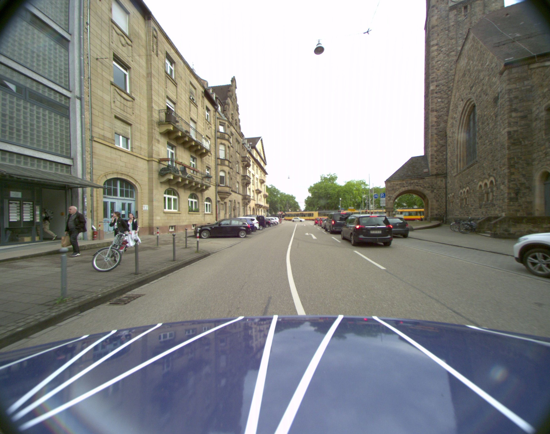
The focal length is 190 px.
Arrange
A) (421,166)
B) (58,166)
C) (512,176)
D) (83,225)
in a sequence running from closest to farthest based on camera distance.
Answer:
(83,225) < (58,166) < (512,176) < (421,166)

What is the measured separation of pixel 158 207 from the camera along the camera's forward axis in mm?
14160

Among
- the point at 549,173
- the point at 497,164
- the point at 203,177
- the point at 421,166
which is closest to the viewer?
the point at 549,173

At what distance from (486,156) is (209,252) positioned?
21047 mm

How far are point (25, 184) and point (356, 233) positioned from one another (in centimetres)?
1428

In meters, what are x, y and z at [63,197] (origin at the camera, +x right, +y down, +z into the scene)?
(-10.39, -1.06, 9.44)

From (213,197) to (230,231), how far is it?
36.9 feet

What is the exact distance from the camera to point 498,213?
12908 millimetres

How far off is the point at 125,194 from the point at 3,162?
583cm

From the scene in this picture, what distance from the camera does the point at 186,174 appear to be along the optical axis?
16251mm

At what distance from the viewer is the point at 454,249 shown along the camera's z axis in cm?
919

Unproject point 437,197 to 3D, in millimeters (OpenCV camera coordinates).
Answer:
(21950, -2972, 26255)

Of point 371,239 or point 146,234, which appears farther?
point 146,234

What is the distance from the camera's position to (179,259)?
7.52m

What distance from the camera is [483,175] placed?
15219mm

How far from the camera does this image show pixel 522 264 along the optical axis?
474 cm

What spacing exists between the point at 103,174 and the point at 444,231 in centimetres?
2611

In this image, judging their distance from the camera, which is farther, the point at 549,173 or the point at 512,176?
the point at 512,176

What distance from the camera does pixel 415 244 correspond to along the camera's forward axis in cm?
1103

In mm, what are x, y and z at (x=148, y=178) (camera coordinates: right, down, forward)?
(-9001, -2894, 13627)

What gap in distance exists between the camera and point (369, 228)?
904 centimetres

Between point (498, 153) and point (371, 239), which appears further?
point (498, 153)

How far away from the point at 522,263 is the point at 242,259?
8069 mm
